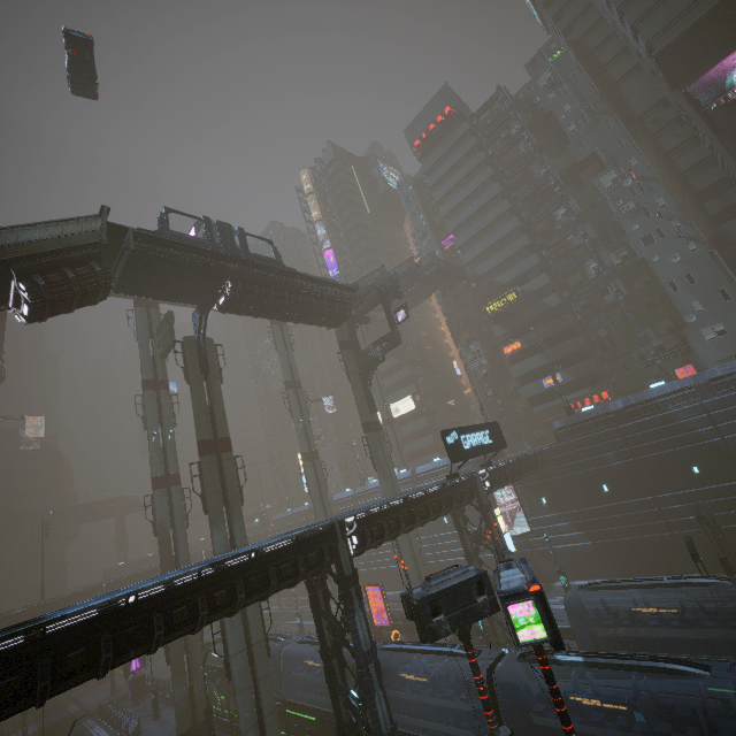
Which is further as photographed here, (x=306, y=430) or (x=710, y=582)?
(x=306, y=430)

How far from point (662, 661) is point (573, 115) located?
5703cm

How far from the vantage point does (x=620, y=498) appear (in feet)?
105

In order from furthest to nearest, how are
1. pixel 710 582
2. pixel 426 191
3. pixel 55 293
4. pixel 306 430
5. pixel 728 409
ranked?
pixel 426 191 > pixel 306 430 > pixel 728 409 > pixel 55 293 > pixel 710 582

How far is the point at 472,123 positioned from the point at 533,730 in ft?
223

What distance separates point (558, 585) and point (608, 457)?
1303 centimetres

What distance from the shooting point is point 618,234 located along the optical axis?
43.4 m

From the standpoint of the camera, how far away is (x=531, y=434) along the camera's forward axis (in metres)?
49.7

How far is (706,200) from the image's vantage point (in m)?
39.4

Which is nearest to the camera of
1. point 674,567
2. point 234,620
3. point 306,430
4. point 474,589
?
point 474,589

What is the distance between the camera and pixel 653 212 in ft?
130

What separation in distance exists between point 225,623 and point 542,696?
1674 centimetres

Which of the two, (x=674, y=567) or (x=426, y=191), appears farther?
(x=426, y=191)

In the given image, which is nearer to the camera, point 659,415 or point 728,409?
point 728,409

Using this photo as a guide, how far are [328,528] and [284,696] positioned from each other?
1602 cm

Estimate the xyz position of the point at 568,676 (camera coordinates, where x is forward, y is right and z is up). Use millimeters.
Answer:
(21203, 11562, -17791)

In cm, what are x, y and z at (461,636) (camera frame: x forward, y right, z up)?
(1180, 301, -861)

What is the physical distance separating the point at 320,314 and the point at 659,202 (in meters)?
39.9

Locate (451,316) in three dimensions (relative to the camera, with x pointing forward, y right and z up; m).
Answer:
(56.66, 12.84, 7.88)

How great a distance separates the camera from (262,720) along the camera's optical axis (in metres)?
20.4

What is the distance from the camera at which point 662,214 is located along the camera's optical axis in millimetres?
40406

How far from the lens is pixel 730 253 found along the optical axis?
3769 cm

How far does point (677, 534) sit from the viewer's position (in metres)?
29.2
